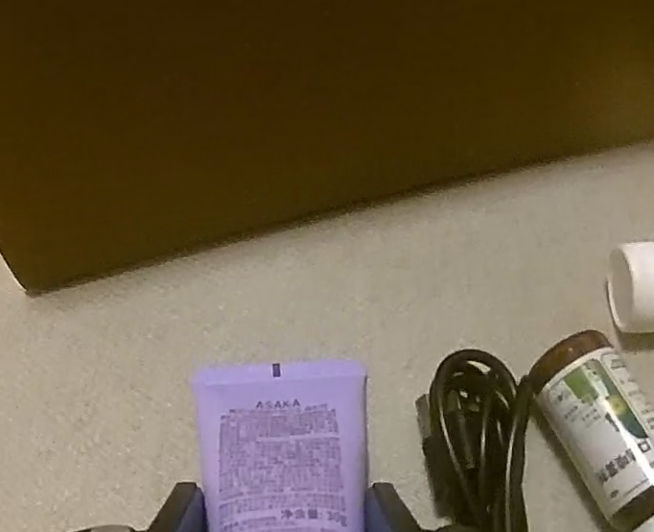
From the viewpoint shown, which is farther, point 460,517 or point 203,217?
point 203,217

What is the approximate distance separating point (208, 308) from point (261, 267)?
0.069 feet

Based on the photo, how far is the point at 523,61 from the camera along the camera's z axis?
202mm

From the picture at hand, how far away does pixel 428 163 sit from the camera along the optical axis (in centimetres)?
22.2

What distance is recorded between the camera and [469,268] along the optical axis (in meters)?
0.21

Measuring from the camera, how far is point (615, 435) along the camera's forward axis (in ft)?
0.49

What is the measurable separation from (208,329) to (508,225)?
0.323 feet

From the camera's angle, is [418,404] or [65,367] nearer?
[418,404]

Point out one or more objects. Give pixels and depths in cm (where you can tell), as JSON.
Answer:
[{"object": "black cable", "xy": [474, 429]}, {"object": "big open brown box", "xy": [383, 36], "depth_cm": 18.2}, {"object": "dark spray bottle", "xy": [622, 448], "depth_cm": 14.9}, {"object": "purple tube", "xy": [282, 477], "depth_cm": 14.3}]

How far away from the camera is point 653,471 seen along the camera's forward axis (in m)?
0.14

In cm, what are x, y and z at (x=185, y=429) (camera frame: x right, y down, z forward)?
(-3.7, 4.3, 18.2)

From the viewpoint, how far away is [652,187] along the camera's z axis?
0.757ft

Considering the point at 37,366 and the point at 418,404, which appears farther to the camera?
the point at 37,366

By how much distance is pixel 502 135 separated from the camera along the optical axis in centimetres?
22.2

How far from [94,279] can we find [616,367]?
154 mm

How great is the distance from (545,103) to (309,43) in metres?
0.08

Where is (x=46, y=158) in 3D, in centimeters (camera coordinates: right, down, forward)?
(-7.4, -2.9, 17.9)

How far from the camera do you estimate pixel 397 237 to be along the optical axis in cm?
22.1
